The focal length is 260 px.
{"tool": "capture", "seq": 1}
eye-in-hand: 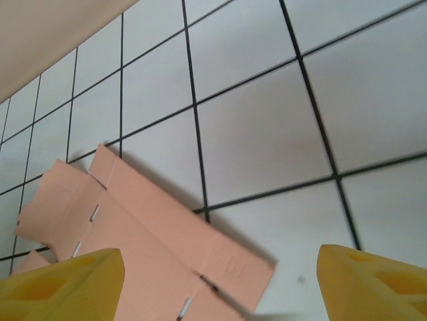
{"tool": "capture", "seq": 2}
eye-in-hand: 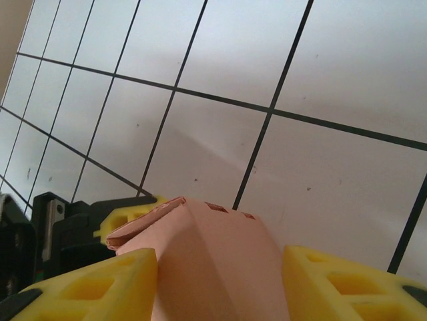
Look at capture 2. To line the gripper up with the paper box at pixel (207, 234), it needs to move 0.4 centimetres left.
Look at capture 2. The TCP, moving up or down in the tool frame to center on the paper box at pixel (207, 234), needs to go 0.3 centimetres up.
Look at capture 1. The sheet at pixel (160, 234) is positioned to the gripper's left.
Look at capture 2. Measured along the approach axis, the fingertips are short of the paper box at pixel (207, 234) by 1.0 centimetres.
